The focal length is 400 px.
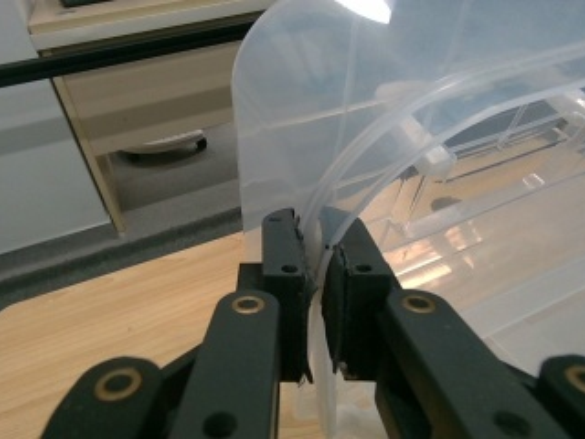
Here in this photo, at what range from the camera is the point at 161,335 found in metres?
0.304

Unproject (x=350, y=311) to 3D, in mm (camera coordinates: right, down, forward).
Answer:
(11, 18, 80)

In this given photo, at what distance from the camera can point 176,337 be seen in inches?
11.91

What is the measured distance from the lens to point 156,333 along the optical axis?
0.305m

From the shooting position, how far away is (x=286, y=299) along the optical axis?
0.080 m

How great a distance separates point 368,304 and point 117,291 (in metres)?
0.313

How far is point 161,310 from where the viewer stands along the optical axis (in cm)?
32.1

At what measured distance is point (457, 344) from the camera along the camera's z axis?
0.206ft

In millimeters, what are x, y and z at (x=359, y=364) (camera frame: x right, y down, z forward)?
(14, 30, 83)

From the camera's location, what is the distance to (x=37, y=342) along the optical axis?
0.303m

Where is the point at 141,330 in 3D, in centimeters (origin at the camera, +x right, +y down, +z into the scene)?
(-12.0, 8.8, 30.8)

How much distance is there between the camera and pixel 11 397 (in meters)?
0.270

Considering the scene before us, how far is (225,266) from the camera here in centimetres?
35.1

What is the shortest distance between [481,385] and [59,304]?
14.25 inches

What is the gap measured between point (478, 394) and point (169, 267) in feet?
1.090
